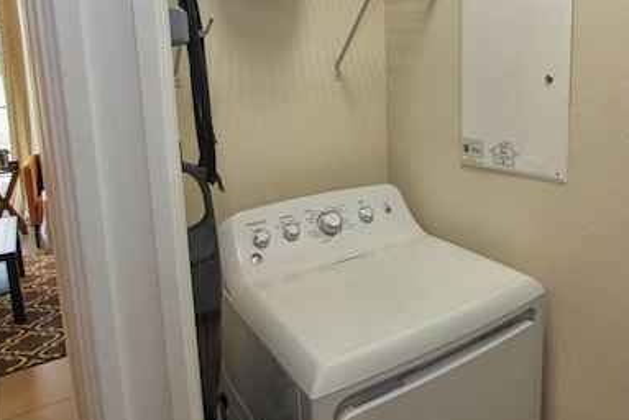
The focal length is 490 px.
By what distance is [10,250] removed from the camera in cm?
299

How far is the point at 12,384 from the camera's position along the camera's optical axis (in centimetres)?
248

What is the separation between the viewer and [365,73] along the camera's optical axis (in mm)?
1584

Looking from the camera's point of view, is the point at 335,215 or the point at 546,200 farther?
the point at 335,215

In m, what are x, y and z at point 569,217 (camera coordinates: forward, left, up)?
(1.08, -0.61, -0.02)

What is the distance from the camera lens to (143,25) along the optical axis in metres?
0.51

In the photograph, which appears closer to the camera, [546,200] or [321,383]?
[321,383]

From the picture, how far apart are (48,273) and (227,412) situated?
9.23 ft

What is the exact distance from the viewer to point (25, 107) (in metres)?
4.95

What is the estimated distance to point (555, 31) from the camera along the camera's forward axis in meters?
1.01

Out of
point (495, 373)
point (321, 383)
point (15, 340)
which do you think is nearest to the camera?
point (321, 383)

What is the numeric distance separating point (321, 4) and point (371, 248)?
0.76 metres

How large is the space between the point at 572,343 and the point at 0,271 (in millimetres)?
3559

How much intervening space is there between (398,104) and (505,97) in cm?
47

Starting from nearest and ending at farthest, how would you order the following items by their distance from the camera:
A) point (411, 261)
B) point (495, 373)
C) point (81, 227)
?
point (81, 227), point (495, 373), point (411, 261)

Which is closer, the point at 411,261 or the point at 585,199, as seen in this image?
the point at 585,199

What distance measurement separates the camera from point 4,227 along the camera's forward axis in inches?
137

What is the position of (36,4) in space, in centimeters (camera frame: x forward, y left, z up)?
(50, 26, 20)

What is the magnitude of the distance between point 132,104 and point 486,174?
1011 mm

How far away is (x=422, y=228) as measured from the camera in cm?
157

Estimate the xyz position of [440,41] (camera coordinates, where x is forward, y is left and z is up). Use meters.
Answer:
(1.35, -0.37, 0.49)

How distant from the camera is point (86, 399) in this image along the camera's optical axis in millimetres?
617

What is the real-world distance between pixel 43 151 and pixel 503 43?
1.01 meters
